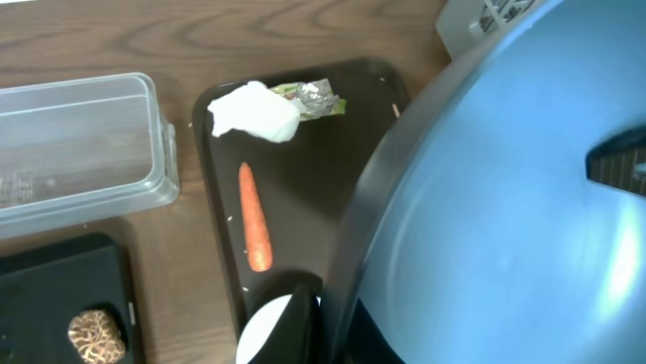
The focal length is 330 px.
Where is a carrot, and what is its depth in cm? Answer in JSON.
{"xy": [256, 233], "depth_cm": 37.9}
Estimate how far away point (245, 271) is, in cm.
38.8
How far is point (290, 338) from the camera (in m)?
0.062
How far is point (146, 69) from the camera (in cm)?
46.0
